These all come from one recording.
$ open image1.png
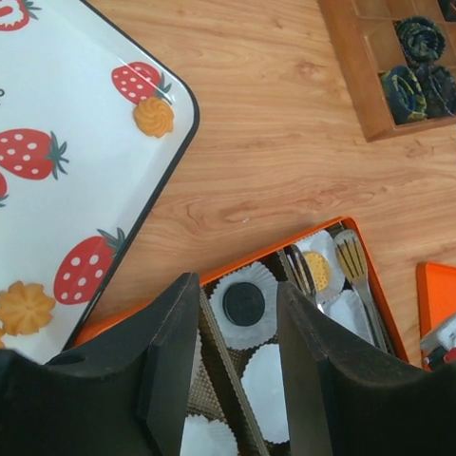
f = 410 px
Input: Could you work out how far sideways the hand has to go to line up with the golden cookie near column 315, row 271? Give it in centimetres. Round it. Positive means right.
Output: 9
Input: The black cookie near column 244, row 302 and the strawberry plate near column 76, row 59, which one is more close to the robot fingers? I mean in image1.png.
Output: black cookie
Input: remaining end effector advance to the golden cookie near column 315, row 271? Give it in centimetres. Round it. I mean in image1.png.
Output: 19
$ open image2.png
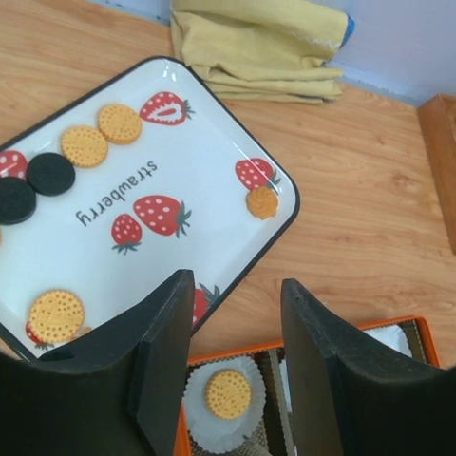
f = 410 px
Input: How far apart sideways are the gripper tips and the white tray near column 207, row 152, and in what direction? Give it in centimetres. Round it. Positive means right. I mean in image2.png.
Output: -4
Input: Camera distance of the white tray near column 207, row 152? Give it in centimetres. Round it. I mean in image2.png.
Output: 51
